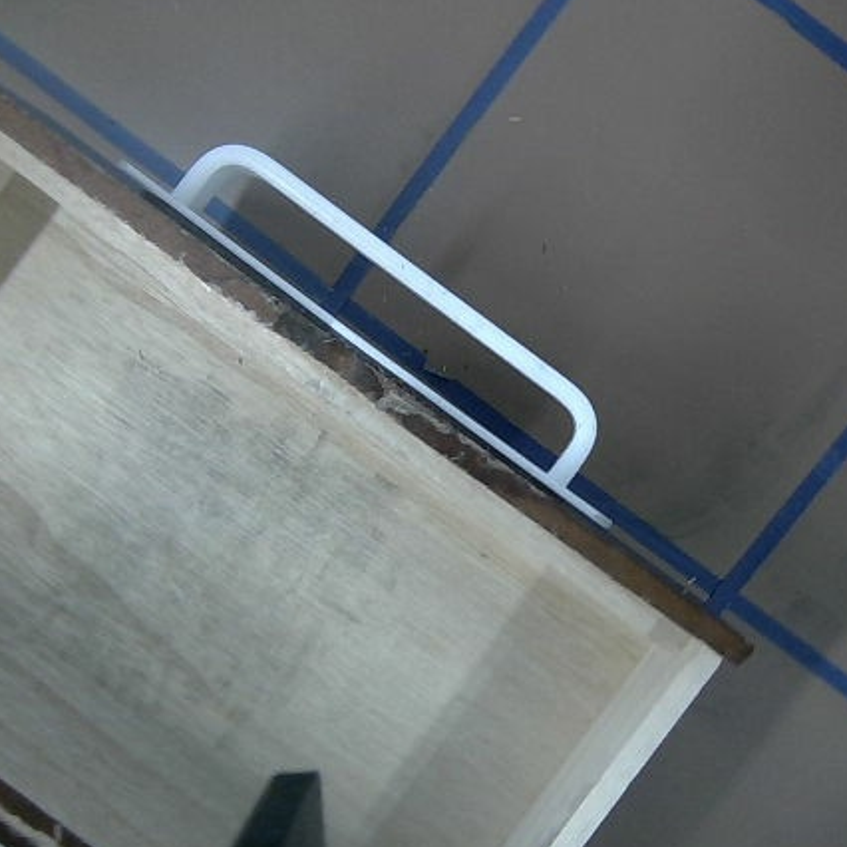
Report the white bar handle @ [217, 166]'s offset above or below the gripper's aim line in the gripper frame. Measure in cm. 13.6 centimetres up
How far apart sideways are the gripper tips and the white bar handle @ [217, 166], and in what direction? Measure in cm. 11.8 centimetres left
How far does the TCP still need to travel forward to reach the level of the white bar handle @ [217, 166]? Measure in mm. 162 millimetres
